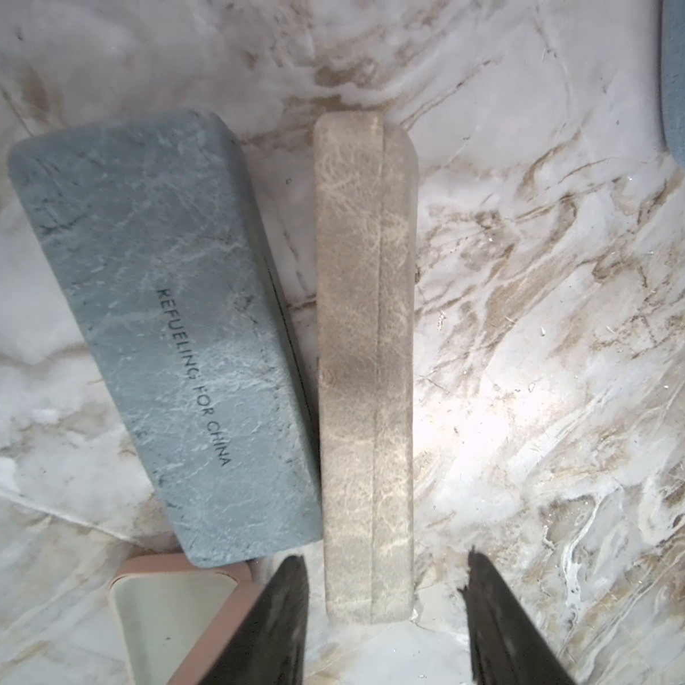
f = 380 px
The end effector points straight at the beige case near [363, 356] after shifting 7 mm left and 38 mm up.
The picture puts the beige case at a depth of 109 mm.
